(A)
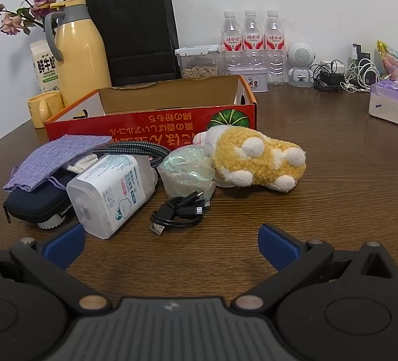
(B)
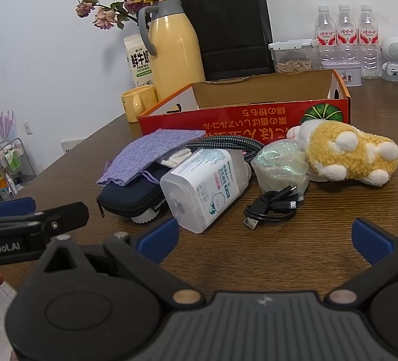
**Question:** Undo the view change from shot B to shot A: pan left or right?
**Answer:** Left.

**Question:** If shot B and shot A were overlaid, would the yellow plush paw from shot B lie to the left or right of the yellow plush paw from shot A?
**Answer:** Right.

